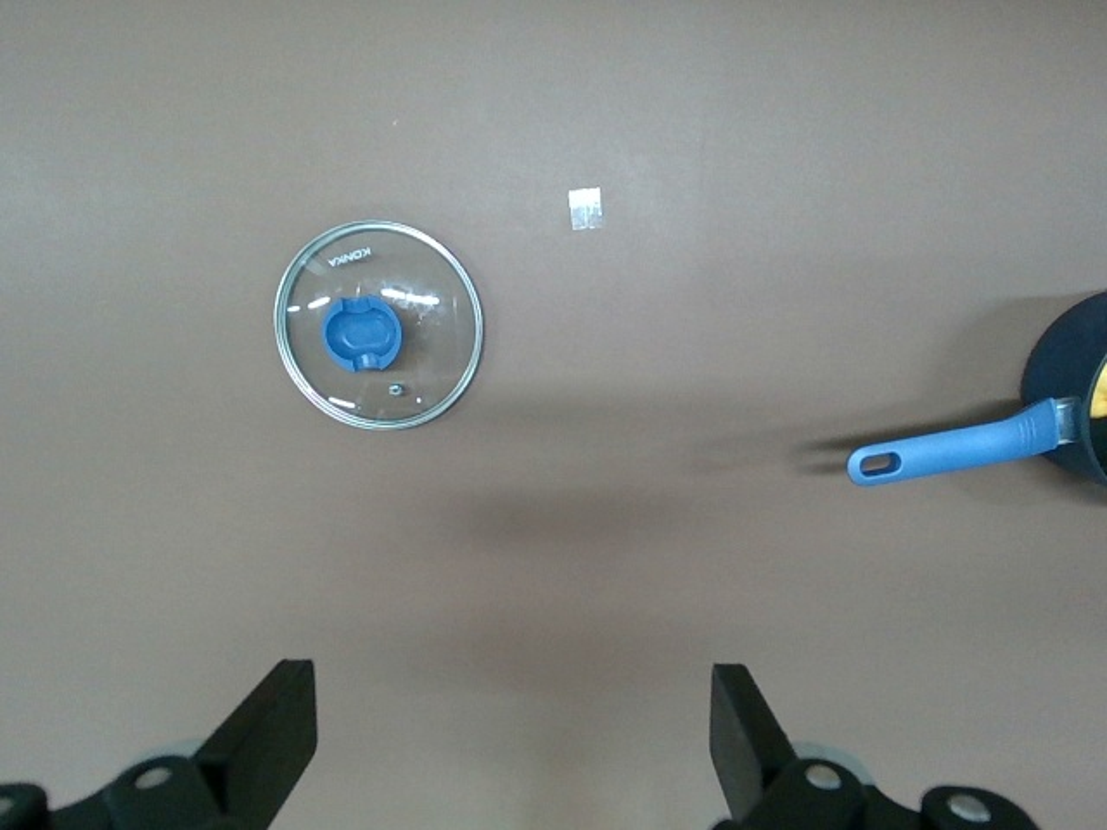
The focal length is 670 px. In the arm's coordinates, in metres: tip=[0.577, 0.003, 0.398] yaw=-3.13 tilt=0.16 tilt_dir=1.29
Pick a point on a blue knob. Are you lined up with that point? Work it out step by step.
Blue knob: pixel (364, 336)
Where the gripper would land: (568, 379)
Offset right in the image ≈ -0.152 m
Offset up in the image ≈ 0.044 m
Image right, in the arm's axes = (cos(yaw), sin(yaw)) = (cos(-3.13), sin(-3.13)) = (-1.000, -0.012)
Image up, in the arm's axes = (-sin(yaw), cos(yaw)) = (0.012, -1.000)
Move = offset right * image right + offset up * image up = -0.152 * (-1.000, -0.012) + 0.044 * (0.012, -1.000) = (0.153, -0.042) m
Target = tip + move = (0.577, 0.003) + (0.153, -0.042) = (0.730, -0.039) m
Length of the move = sqrt(0.153^2 + (-0.042)^2) = 0.159 m
Lined up (within 0.02 m)? 0.159 >= 0.02, so no
